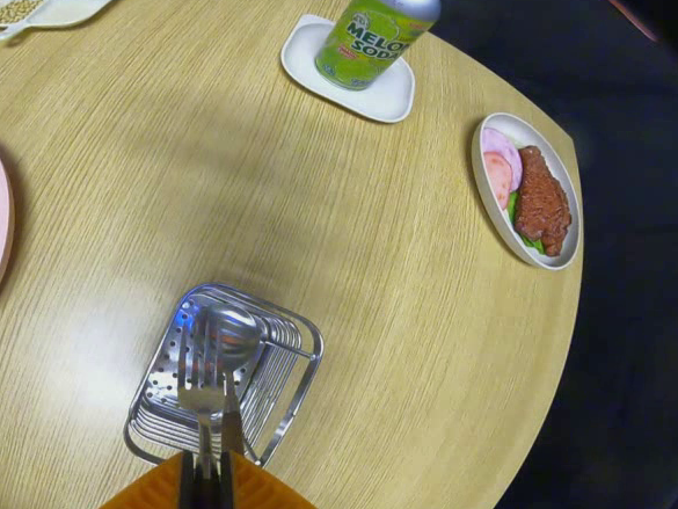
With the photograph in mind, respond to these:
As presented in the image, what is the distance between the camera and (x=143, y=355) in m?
0.235

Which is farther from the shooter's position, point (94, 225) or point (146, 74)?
point (146, 74)

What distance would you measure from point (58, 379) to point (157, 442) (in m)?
0.093

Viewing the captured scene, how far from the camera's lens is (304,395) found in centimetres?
27.9

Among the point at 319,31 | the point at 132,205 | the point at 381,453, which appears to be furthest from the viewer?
the point at 319,31

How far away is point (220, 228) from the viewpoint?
27.8 cm

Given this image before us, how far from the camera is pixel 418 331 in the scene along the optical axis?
0.333m

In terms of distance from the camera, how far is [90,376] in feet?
0.704

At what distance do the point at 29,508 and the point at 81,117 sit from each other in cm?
39.1

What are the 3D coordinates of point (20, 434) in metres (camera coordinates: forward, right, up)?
(0.178, -0.229, -0.154)

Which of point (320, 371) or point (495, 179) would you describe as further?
point (495, 179)

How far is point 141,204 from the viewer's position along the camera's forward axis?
0.255 meters

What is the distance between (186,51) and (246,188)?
0.576ft

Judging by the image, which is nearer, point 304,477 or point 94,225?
point 94,225

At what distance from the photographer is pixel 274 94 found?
32.2 cm

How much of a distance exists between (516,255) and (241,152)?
0.316 meters

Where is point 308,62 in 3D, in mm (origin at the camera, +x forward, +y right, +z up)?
(340, -11, 222)

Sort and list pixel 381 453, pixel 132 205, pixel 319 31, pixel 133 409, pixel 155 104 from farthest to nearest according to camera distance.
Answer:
pixel 319 31 > pixel 381 453 > pixel 155 104 > pixel 132 205 > pixel 133 409

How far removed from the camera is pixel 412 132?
378 millimetres

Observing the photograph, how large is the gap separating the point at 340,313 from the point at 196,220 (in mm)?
140

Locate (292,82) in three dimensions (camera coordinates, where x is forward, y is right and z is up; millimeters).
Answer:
(334, -30, 190)

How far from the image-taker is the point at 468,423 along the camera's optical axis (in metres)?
0.345

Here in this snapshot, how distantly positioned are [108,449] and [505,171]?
19.46 inches
